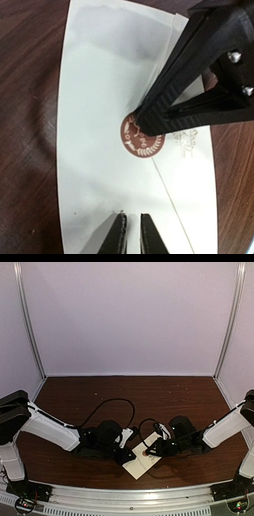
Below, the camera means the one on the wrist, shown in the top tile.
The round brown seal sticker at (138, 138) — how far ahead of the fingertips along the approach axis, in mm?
41
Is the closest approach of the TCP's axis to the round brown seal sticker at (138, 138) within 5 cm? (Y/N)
Y
